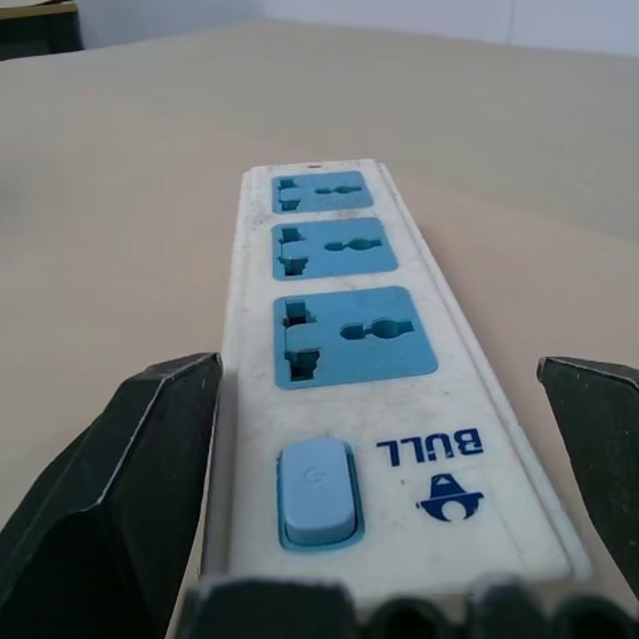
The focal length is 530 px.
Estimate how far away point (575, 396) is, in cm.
8.9
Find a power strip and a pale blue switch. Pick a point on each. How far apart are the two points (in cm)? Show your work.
Power strip: pixel (376, 466), depth: about 8.9 cm
Pale blue switch: pixel (318, 515), depth: about 7.8 cm
Offset in the image plane: about 1.0 cm
Depth offset = 8.9 - 7.8 = 1.1 cm
Straight-line distance = sqrt(offset in the image plane^2 + depth offset^2) = sqrt(1.0^2 + 1.1^2) = 1.5 cm
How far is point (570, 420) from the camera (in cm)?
9.0
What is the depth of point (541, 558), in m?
0.08
